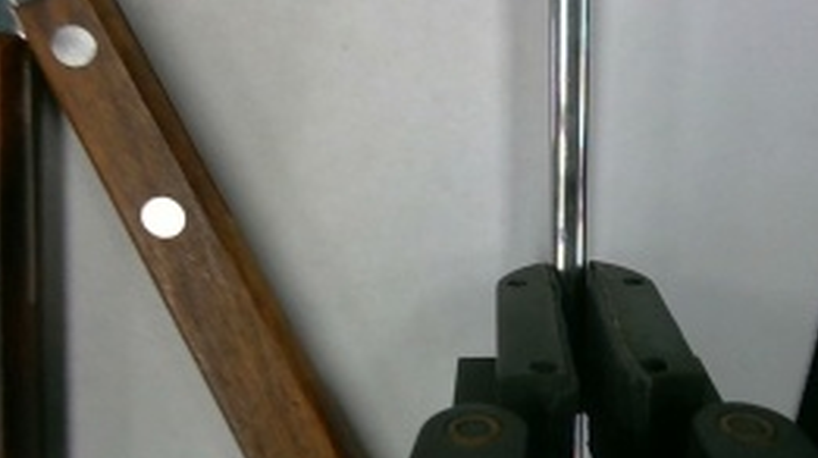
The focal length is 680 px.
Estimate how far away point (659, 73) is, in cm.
11.4
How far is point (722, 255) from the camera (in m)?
0.117
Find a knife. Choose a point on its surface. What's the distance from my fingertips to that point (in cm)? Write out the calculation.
Where the fingertips would meet: at (571, 319), depth ≈ 11.4 cm
Knife: at (296, 437), depth ≈ 10.8 cm
Ahead = object depth - fingertip depth = 10.8 - 11.4 = -0.6 cm
Right of the fingertips ≈ -4.4 cm
Down from the fingertips ≈ 1.8 cm
Total distance = √(ahead² + right² + down²) = √((-0.6)² + (-4.4)² + 1.8²) = 4.8 cm
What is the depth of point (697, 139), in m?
0.115
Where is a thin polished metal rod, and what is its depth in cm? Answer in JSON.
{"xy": [571, 7], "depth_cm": 11.0}
